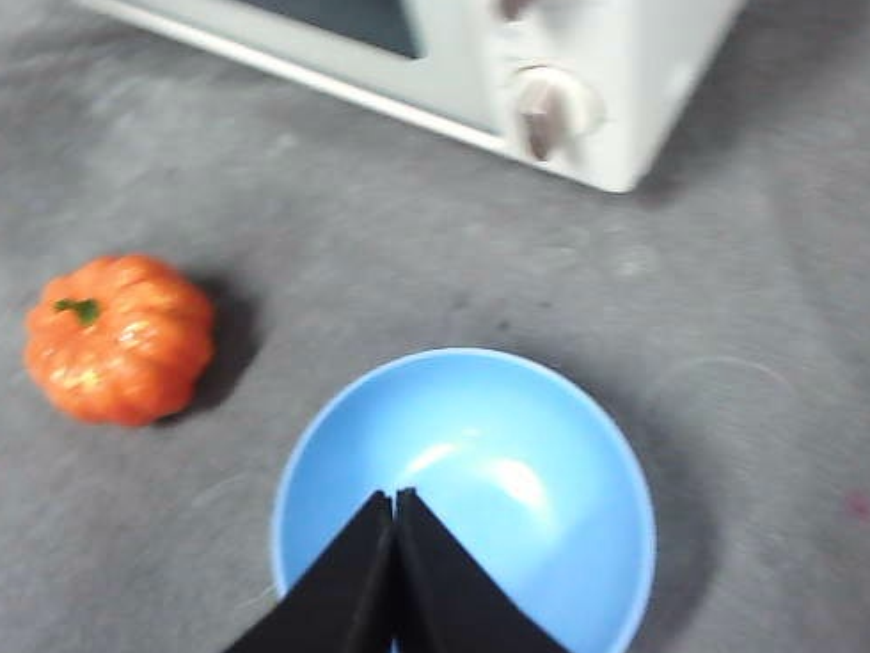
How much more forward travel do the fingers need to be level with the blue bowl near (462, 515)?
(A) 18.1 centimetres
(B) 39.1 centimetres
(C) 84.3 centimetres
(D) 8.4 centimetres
A

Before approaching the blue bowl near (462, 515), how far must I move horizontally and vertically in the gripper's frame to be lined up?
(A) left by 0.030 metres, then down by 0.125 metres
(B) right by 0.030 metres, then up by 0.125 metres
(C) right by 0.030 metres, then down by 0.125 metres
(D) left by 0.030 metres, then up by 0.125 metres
C

